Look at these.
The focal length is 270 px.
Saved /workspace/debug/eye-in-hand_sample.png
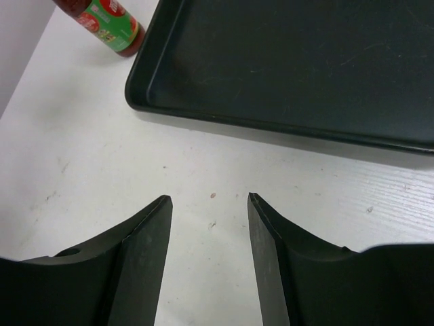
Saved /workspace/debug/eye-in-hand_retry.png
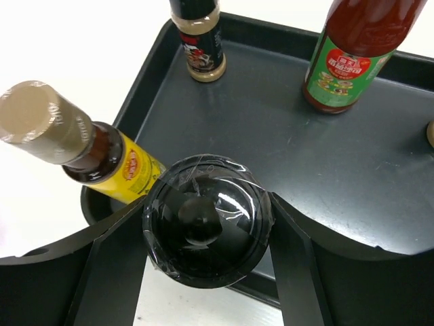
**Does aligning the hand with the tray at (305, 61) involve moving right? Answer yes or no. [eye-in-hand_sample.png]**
Yes

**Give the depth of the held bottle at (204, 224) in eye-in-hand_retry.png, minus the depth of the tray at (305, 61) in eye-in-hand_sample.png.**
-137 mm

